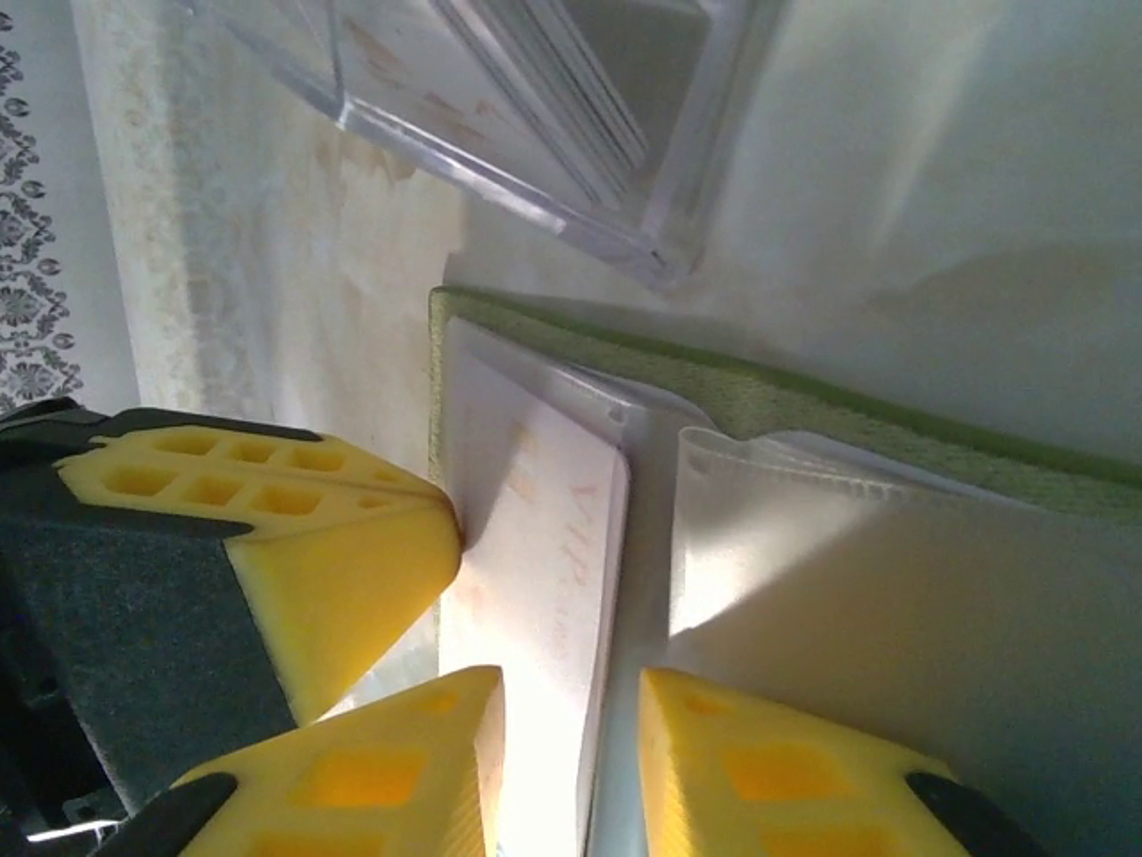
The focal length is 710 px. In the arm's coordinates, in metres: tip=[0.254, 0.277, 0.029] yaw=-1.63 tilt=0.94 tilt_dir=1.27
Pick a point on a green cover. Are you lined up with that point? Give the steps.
Green cover: at (752, 400)
Spot straight below the gripper: (678, 653)
Gap right in the picture ≈ 0.011 m
Gap up in the picture ≈ 0.040 m
Picture right, in the arm's axes = (cos(yaw), sin(yaw)) = (cos(-1.63), sin(-1.63)) = (-0.059, -0.998)
Picture up, in the arm's axes = (-sin(yaw), cos(yaw)) = (0.998, -0.059)
Move = gap right · picture right + gap up · picture up = 0.011 · (-0.059, -0.998) + 0.040 · (0.998, -0.059) = (0.039, -0.013) m
Target = tip + move = (0.254, 0.277) + (0.039, -0.013) = (0.293, 0.264) m
Length of the move = √(0.039² + (-0.013)²) = 0.041 m
Lined up (within 0.02 m)? 0.041 ≥ 0.02, so no
